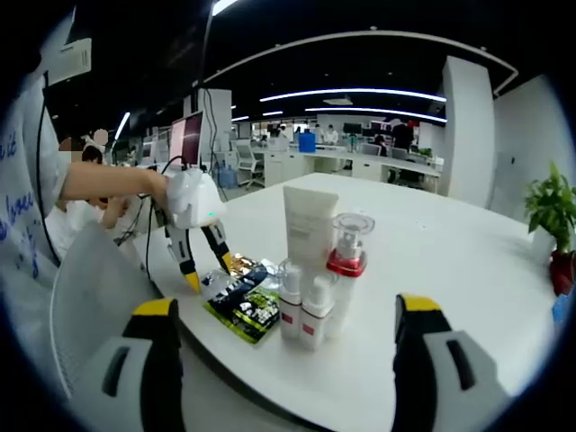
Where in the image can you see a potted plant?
(549, 211)

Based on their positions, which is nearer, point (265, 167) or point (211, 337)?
point (211, 337)

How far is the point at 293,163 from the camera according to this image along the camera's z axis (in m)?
2.848

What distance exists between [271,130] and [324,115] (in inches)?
65.09

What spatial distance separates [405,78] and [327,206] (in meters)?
4.502

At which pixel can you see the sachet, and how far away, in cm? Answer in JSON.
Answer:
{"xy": [242, 306], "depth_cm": 26.1}

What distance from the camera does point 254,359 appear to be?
7.07 inches

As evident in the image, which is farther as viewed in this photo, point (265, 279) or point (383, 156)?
point (383, 156)

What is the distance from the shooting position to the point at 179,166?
2.310 ft

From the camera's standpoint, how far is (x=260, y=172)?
3.421 meters

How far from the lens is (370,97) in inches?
166.01

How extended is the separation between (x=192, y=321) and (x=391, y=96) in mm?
5745

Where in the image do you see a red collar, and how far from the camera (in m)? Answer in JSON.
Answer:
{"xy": [345, 256], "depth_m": 0.168}

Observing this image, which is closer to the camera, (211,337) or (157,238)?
(211,337)

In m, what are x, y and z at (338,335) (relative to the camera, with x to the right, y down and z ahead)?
(0.068, 0.158, 0.204)

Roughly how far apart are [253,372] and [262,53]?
376.0 centimetres

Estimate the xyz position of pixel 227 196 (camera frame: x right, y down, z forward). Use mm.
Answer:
(-1017, -305, 3112)

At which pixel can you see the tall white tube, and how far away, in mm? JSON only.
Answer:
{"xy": [309, 225], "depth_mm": 187}

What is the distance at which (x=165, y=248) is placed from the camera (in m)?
0.410

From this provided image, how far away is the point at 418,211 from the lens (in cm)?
61.9

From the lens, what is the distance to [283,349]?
195 mm
